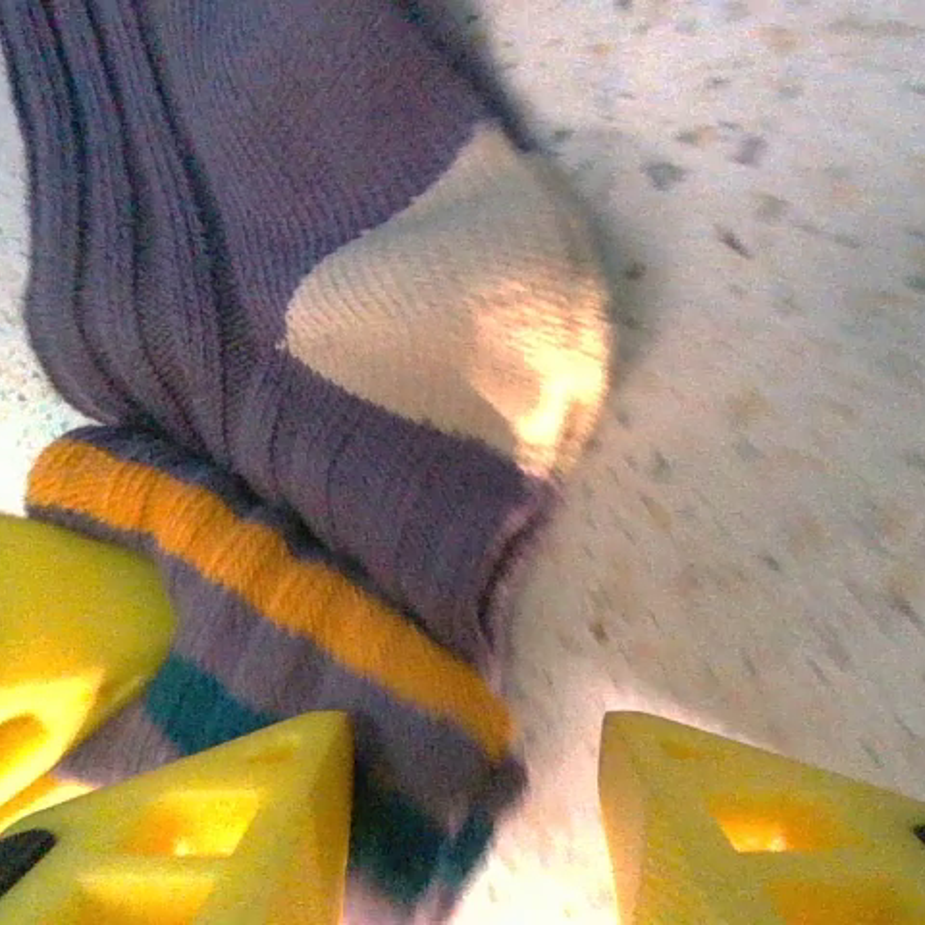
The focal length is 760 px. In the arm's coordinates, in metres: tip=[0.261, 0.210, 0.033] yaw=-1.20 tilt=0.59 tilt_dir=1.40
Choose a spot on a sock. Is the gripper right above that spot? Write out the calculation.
Sock: at (305, 270)
Where the gripper would land: (493, 734)
Offset right in the picture ≈ -0.033 m
Offset up in the picture ≈ 0.060 m
Picture right, in the arm's axes = (cos(yaw), sin(yaw)) = (cos(-1.20), sin(-1.20)) = (0.362, -0.932)
Picture up, in the arm's axes = (-sin(yaw), cos(yaw)) = (0.932, 0.362)
Move = offset right * picture right + offset up * picture up = -0.033 * (0.362, -0.932) + 0.060 * (0.932, 0.362) = (0.044, 0.052) m
New position = tip + move = (0.261, 0.210) + (0.044, 0.052) = (0.305, 0.262) m
Length of the move = sqrt(0.044^2 + 0.052^2) = 0.068 m
Lined up (within 0.02 m)? 0.068 >= 0.02, so no
